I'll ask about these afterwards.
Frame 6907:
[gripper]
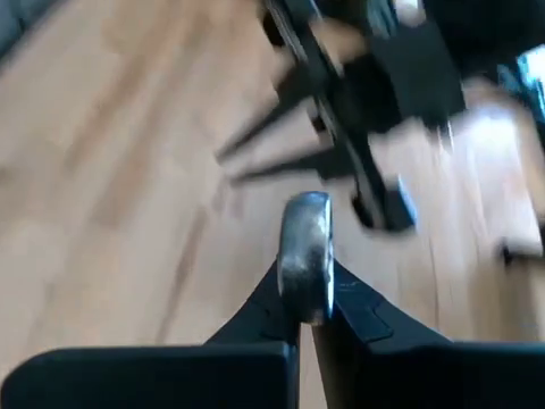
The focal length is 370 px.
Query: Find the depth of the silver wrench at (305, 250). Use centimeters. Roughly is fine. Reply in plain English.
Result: The distance from the camera to the silver wrench at (305, 250) is 7 cm.
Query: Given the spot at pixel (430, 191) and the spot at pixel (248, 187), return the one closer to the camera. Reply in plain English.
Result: Of the spot at pixel (430, 191) and the spot at pixel (248, 187), nearest the camera position is the spot at pixel (248, 187).
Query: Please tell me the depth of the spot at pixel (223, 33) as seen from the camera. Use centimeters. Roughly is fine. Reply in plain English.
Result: Seen from the camera, the spot at pixel (223, 33) lies at a depth of 50 cm.
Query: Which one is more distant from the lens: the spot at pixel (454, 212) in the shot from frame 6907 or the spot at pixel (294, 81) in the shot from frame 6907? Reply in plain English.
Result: Measured from the camera, the farther of the spot at pixel (454, 212) in the shot from frame 6907 and the spot at pixel (294, 81) in the shot from frame 6907 is the spot at pixel (454, 212) in the shot from frame 6907.
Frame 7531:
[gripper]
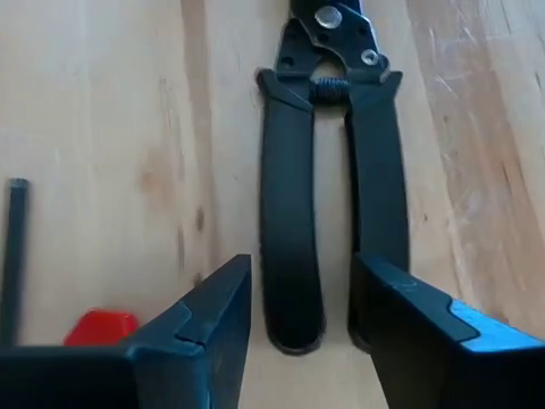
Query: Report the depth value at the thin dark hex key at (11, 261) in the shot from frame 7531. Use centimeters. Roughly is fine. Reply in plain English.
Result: The range from the camera to the thin dark hex key at (11, 261) in the shot from frame 7531 is 12 cm.
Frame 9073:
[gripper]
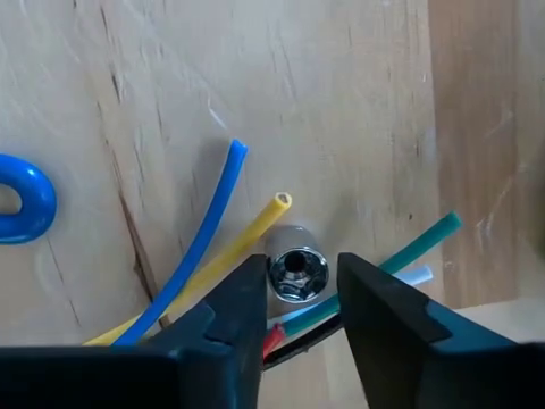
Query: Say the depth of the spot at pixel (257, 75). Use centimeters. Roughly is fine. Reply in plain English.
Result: From the viewpoint of this photo, the spot at pixel (257, 75) is 11 cm away.
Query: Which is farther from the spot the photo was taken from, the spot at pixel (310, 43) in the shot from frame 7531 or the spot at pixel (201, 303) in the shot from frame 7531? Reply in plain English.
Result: Between the spot at pixel (310, 43) in the shot from frame 7531 and the spot at pixel (201, 303) in the shot from frame 7531, the more distant from the lens is the spot at pixel (310, 43) in the shot from frame 7531.
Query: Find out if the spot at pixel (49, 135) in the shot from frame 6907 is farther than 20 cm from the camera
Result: Yes
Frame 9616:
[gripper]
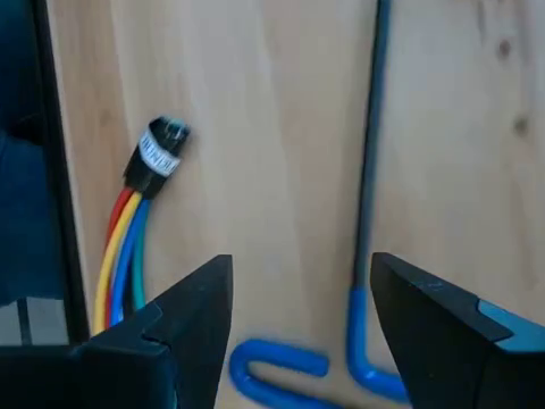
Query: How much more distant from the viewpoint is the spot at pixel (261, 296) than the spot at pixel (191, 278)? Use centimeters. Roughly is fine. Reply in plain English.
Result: The distance from the camera to the spot at pixel (261, 296) exceeds that to the spot at pixel (191, 278) by 8 cm.
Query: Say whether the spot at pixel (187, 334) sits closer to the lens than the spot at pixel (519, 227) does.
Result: Yes
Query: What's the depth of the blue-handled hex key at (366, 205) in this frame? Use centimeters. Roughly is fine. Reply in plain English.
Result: The depth of the blue-handled hex key at (366, 205) is 14 cm.
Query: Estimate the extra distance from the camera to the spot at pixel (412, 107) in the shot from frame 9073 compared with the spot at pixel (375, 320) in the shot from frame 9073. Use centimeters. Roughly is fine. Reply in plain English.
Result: The difference in camera distance, the spot at pixel (412, 107) in the shot from frame 9073 minus the spot at pixel (375, 320) in the shot from frame 9073, is 3 cm.
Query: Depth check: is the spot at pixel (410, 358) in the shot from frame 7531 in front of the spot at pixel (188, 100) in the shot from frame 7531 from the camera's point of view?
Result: Yes
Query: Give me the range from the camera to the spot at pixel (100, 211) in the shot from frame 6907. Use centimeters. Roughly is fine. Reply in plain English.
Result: The range from the camera to the spot at pixel (100, 211) in the shot from frame 6907 is 33 cm.
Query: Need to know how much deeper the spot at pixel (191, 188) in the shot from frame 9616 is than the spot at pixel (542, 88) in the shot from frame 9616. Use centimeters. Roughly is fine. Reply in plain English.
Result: The depth of the spot at pixel (191, 188) in the shot from frame 9616 minus the depth of the spot at pixel (542, 88) in the shot from frame 9616 comes out to 6 cm.
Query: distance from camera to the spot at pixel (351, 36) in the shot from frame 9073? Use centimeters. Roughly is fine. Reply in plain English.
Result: The depth of the spot at pixel (351, 36) in the shot from frame 9073 is 11 cm.
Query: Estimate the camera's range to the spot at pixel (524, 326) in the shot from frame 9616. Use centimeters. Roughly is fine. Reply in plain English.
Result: The spot at pixel (524, 326) in the shot from frame 9616 is at a depth of 6 cm.
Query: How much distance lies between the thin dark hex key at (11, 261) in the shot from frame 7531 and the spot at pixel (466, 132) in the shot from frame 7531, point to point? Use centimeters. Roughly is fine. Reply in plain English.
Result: The vector from the thin dark hex key at (11, 261) in the shot from frame 7531 to the spot at pixel (466, 132) in the shot from frame 7531 has a length of 16 cm.
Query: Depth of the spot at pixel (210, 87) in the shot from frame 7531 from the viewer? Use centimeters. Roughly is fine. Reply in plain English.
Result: The scene depth at the spot at pixel (210, 87) in the shot from frame 7531 is 14 cm.
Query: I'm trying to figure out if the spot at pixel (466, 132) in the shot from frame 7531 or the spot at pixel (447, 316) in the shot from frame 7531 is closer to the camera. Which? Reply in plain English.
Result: Of the two, the spot at pixel (466, 132) in the shot from frame 7531 and the spot at pixel (447, 316) in the shot from frame 7531, the one nearest the camera is the spot at pixel (447, 316) in the shot from frame 7531.
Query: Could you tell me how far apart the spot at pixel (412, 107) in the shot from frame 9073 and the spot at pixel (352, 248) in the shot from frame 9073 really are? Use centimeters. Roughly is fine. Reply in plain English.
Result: Going straight from the spot at pixel (412, 107) in the shot from frame 9073 to the spot at pixel (352, 248) in the shot from frame 9073 covers 5 cm.
